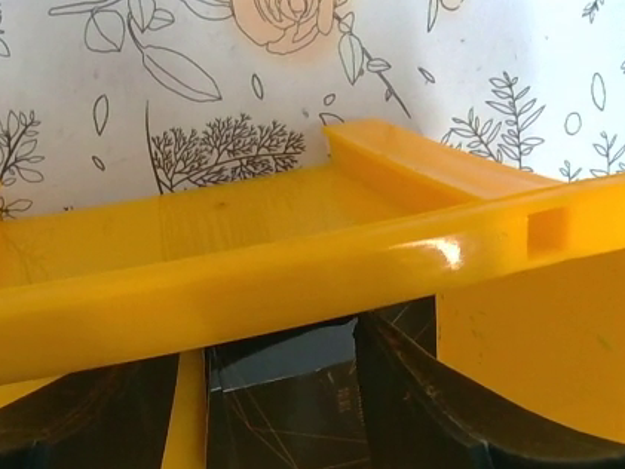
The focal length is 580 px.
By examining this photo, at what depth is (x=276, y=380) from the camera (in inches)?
6.20

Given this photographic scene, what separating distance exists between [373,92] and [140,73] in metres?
0.058

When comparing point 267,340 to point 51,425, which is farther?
point 267,340

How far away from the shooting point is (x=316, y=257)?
2.79 inches

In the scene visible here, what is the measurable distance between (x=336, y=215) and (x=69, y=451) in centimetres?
6.2

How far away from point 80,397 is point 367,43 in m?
0.106

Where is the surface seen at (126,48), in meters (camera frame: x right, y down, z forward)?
(-0.042, -0.042, 0.128)

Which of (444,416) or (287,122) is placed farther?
(287,122)

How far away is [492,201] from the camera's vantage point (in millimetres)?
80

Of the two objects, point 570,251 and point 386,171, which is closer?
point 570,251

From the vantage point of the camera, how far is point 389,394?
0.359 feet

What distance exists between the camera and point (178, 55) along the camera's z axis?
13.2 centimetres

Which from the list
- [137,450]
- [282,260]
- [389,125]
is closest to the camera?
[282,260]

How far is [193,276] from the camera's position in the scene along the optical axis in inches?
2.64

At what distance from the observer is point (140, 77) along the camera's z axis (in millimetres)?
131

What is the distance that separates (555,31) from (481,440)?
12.9 centimetres

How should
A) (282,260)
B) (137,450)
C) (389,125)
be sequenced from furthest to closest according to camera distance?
(389,125), (137,450), (282,260)

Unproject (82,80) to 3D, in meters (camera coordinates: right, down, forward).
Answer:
(-0.051, -0.034, 0.127)

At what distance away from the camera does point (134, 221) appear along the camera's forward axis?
12.2cm

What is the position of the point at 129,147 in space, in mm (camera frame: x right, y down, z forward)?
(-43, -20, 135)

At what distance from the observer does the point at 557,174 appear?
17.9 cm

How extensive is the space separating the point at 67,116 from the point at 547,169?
0.438 ft

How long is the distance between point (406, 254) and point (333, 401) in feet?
0.337
